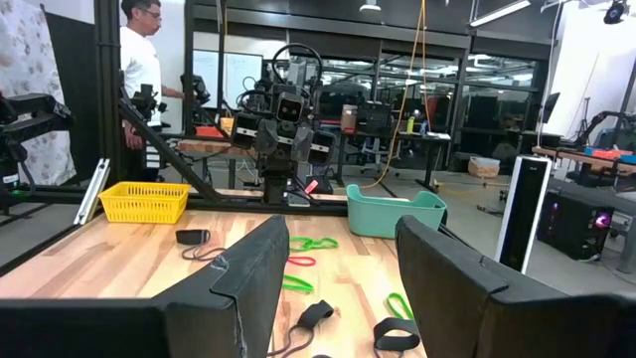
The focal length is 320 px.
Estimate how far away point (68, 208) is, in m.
0.701
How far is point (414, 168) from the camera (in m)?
4.511
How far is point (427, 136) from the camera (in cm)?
374.5
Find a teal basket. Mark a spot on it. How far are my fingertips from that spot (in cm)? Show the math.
Where the fingertips would meet: at (347, 232), depth ≈ 10.9 cm
Teal basket: at (376, 213), depth ≈ 64.4 cm
Ahead = object depth - fingertip depth = 64.4 - 10.9 = 53.5 cm
Right of the fingertips ≈ 10.9 cm
Down from the fingertips ≈ 5.2 cm
Total distance = √(ahead² + right² + down²) = √(53.5² + 10.9² + 5.2²) = 54.8 cm
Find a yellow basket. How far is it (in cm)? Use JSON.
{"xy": [135, 202], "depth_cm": 62.0}
